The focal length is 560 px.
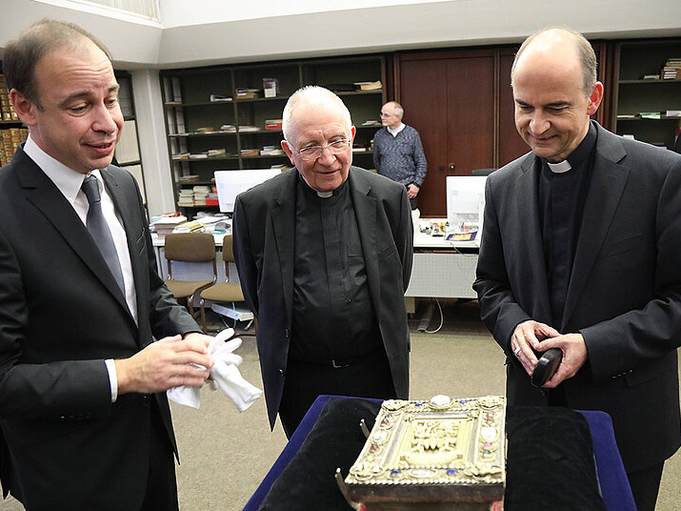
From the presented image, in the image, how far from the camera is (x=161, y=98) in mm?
7527

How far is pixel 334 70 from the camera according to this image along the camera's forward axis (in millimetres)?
7322

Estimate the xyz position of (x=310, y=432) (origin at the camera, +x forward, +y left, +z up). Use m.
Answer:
(1.35, 0.07, -0.43)

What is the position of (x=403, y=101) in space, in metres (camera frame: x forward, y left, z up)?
(6.86, -0.78, 1.90)

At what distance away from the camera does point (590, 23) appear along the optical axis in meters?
5.54

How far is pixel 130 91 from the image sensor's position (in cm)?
738

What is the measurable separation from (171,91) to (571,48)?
7.23m

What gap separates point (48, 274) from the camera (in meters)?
1.13

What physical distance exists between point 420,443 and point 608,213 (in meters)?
0.76

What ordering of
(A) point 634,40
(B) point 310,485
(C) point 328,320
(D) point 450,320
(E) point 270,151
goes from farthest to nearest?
(E) point 270,151 > (A) point 634,40 > (D) point 450,320 > (C) point 328,320 > (B) point 310,485

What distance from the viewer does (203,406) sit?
3.52 m

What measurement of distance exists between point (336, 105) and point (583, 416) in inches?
44.9

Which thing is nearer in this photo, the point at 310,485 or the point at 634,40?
the point at 310,485

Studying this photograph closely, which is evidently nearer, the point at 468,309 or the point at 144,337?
the point at 144,337

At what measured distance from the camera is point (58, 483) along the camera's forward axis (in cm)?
119

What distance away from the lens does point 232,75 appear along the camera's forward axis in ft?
23.3

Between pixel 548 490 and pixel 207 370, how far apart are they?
718 millimetres

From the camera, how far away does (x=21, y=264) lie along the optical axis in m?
1.11

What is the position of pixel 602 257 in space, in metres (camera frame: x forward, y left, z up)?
(1.36, -0.65, -0.01)

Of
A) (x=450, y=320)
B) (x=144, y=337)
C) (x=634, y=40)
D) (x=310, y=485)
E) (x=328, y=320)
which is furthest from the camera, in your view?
(x=634, y=40)

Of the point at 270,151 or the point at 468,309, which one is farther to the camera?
the point at 270,151

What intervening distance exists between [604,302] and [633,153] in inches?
15.2

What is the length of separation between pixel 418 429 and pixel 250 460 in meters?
2.03
